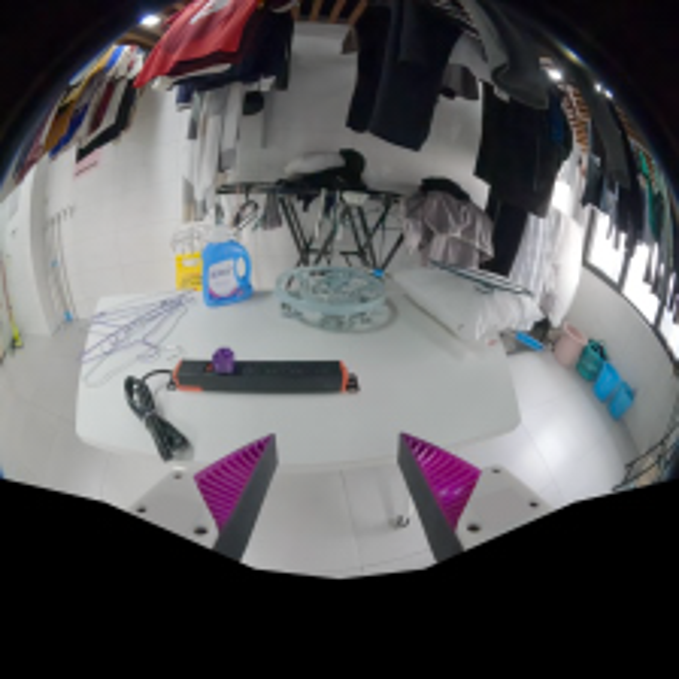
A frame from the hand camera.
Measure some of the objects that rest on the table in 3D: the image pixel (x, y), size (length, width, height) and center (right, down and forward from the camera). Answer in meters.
1. black power strip: [247, 377], [0.351, 0.043, 0.042], [-0.137, 0.075, 0.464] m

